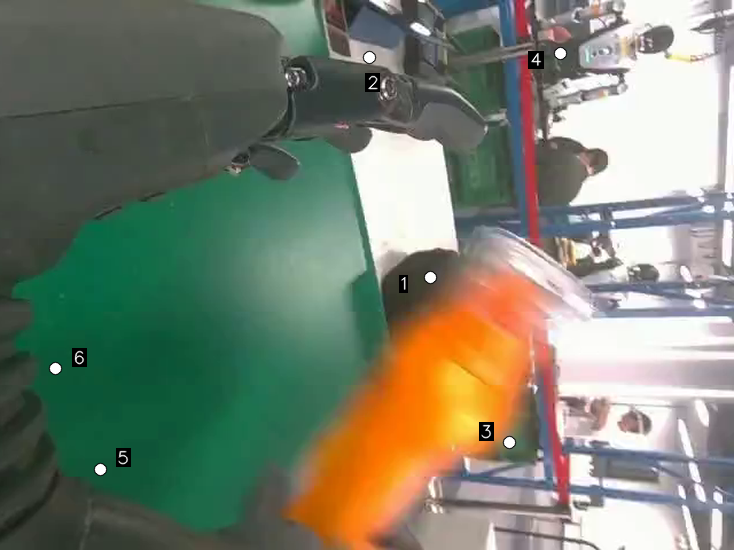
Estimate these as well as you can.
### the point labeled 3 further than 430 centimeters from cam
nope

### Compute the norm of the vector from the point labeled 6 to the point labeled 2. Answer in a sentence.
The distance is about 67 centimeters.

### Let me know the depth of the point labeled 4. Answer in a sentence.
It's 273 centimeters away.

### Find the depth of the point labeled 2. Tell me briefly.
81 centimeters from the camera.

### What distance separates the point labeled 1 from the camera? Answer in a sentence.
It's roughly 80 centimeters from the lens.

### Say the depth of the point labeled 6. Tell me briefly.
Close to 33 centimeters.

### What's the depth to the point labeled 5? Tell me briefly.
Looks like 35 centimeters.

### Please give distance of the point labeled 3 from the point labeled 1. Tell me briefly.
Straight line: 192 centimeters.

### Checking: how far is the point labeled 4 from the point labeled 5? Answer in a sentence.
It comes to 304 centimeters.

